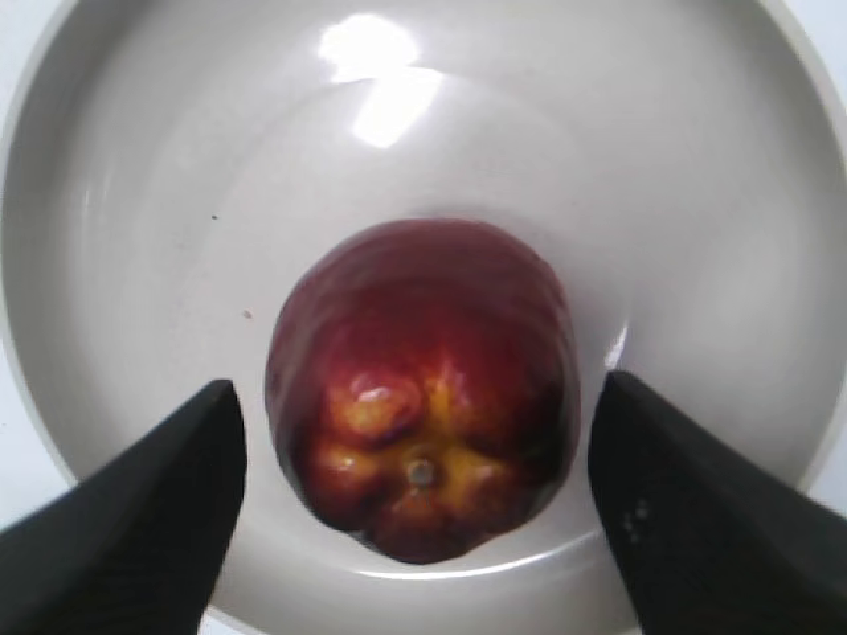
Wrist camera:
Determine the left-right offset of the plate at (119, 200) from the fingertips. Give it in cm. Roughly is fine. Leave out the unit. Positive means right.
-8
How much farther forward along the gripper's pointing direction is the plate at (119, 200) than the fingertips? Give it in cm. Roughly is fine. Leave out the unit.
7
